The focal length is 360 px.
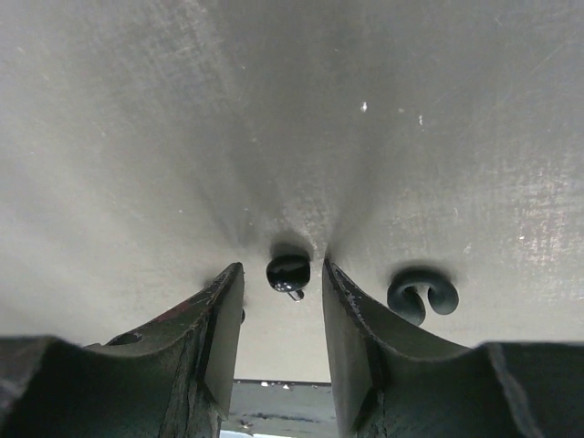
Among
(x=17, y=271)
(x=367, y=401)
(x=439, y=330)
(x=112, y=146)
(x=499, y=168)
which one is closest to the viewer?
(x=367, y=401)

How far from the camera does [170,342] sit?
0.228 ft

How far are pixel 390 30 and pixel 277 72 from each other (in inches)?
1.16

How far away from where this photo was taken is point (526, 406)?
1.21 inches

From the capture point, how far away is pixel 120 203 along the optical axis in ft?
0.47

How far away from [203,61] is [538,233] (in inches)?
4.65

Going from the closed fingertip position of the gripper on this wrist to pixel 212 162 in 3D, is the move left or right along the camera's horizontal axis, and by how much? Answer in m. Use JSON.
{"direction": "left", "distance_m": 0.023}

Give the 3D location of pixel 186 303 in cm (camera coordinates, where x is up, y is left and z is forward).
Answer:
(-2.2, 2.9, 9.7)

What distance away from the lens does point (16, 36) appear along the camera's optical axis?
100 millimetres

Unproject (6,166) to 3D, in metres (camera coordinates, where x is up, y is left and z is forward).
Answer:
(0.022, 0.113, 0.140)

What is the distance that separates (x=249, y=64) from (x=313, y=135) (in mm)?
27

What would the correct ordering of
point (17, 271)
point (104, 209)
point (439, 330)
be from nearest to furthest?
point (104, 209)
point (439, 330)
point (17, 271)

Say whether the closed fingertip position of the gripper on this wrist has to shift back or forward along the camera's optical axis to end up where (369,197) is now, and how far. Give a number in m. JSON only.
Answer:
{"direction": "back", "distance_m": 0.029}

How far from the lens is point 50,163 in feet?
0.44

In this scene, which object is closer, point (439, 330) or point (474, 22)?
point (474, 22)

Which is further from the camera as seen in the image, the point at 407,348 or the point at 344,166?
the point at 344,166

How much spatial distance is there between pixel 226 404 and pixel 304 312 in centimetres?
7.7

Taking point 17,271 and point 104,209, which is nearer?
point 104,209

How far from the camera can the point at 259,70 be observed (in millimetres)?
95

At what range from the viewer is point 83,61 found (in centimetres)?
10.2

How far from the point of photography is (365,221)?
128 mm

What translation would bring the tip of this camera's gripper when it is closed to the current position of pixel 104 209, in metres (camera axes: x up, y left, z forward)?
(0.025, 0.075, 0.000)

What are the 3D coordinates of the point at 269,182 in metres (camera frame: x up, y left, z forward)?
(0.013, 0.008, 0.123)

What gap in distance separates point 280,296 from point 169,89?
106 millimetres

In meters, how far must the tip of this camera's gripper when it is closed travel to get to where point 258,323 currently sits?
0.06

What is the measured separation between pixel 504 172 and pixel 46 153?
0.514 ft

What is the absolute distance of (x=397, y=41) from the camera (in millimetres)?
84
